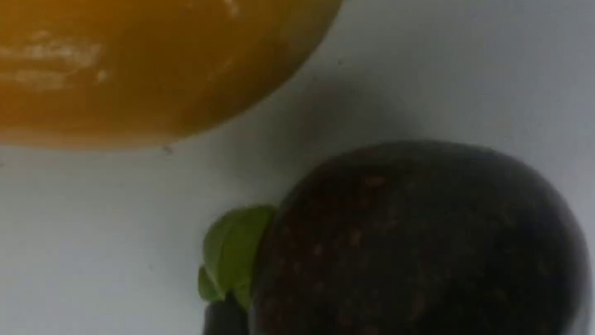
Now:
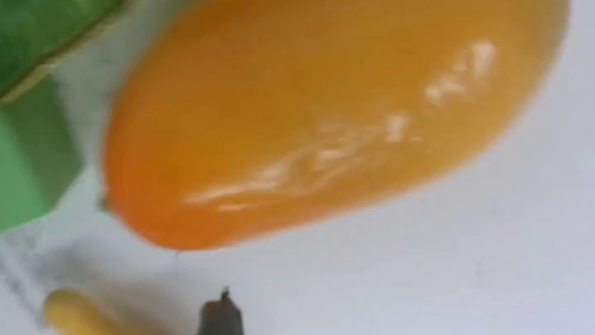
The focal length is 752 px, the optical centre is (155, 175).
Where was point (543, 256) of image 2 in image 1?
hidden
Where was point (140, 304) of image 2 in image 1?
out of view
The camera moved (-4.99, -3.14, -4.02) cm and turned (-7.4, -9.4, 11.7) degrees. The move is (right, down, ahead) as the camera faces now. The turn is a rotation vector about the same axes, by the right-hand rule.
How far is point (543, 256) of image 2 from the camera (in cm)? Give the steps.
Same point in image 1: hidden, so can't triangulate
Depth by eye: about 21.6 cm
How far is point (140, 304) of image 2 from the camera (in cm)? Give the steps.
Same point in image 1: out of view, so can't triangulate
Depth by eye: about 25.3 cm
